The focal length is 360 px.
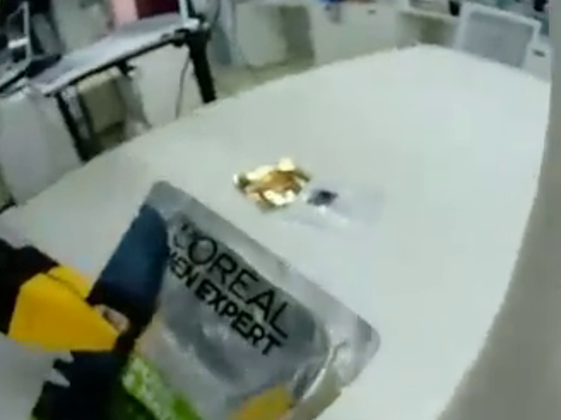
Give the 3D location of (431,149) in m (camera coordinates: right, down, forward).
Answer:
(0.164, -0.073, 0.371)

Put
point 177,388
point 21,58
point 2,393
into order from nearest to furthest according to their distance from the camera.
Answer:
point 177,388, point 2,393, point 21,58

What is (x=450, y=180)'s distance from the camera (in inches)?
12.54

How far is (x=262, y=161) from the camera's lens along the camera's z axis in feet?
1.215

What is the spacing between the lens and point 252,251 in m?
0.131

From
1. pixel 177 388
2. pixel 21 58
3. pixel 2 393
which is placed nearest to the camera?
pixel 177 388

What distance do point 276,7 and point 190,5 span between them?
3080 mm

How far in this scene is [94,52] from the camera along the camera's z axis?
55.8 cm

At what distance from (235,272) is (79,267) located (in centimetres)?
20.6

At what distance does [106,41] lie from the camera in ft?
2.148

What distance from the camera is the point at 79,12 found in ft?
10.884

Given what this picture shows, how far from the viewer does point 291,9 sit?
2.949m

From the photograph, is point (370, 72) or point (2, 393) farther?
point (370, 72)

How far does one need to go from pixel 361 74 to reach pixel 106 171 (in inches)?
18.25

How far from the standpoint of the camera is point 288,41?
3.306 metres

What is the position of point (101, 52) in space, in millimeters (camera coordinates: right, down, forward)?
(-283, -290, 526)

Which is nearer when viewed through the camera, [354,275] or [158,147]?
[354,275]

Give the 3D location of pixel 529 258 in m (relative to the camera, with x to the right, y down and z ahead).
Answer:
(0.045, 0.005, 0.054)

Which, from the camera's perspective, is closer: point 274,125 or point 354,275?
point 354,275

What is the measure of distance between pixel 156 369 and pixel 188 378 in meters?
0.016

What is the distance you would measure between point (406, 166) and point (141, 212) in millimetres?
266

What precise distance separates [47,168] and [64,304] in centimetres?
175.4

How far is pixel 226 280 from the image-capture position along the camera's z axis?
5.08 inches
